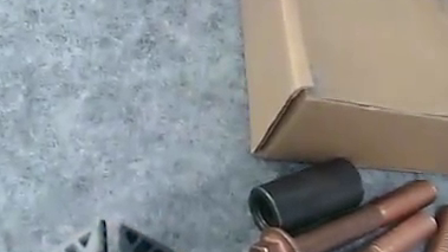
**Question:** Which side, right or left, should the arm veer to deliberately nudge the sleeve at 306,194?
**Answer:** right

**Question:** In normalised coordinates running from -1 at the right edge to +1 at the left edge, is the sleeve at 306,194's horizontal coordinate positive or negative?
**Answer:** negative

